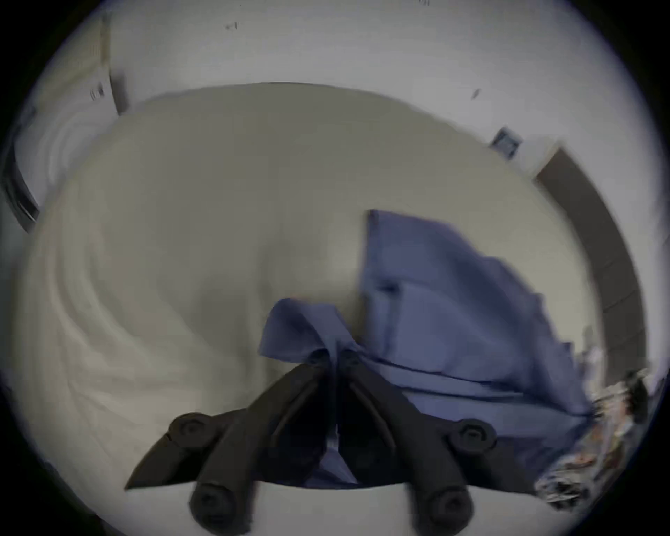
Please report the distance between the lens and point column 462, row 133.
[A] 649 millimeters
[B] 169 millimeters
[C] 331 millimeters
[A] 649 millimeters
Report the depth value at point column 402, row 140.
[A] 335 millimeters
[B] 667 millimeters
[A] 335 millimeters
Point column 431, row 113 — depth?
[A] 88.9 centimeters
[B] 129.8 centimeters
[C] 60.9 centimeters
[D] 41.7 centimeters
[C] 60.9 centimeters
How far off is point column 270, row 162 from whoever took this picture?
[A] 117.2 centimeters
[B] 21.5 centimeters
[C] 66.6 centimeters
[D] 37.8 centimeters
[B] 21.5 centimeters
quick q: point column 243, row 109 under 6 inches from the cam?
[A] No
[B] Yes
[A] No
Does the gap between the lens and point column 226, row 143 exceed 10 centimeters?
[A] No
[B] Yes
[B] Yes
